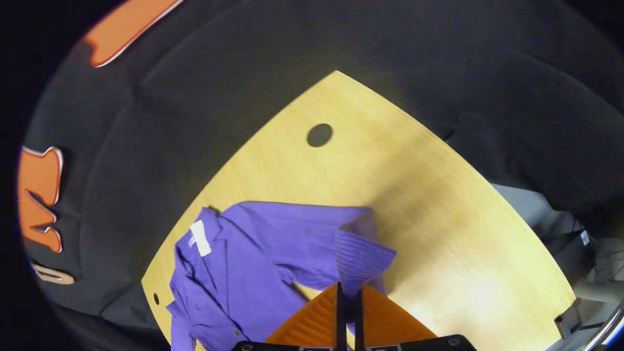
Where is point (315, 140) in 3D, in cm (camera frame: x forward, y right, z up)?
(42.5, 0.6, 7.7)

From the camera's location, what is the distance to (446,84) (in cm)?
54.9

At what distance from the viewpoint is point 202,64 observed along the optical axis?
0.280 m

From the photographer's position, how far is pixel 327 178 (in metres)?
0.376

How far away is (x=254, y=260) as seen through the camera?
0.372 metres

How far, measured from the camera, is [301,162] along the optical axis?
41.8cm

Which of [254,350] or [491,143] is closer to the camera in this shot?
[254,350]

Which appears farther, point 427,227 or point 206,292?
point 206,292

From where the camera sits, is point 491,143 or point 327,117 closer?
point 327,117

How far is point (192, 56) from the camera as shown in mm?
255

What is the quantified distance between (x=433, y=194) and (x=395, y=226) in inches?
2.97

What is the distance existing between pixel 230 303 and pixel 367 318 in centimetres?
39.4

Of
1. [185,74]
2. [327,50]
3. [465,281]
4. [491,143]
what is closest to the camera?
[465,281]

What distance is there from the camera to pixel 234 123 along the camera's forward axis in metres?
0.446

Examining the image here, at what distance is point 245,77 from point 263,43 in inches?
3.08

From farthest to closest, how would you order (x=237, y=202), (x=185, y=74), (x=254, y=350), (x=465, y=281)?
(x=237, y=202) > (x=185, y=74) > (x=465, y=281) > (x=254, y=350)

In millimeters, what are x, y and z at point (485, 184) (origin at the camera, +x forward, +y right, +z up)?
(246, 244, -8)

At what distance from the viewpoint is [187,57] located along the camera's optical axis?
0.824 ft

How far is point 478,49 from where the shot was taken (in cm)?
38.3

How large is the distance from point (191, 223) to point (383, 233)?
495 mm

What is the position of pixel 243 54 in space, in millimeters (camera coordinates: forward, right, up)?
(311, -121, 232)

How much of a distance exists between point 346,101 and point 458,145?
805mm

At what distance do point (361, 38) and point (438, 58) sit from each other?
23.7 centimetres
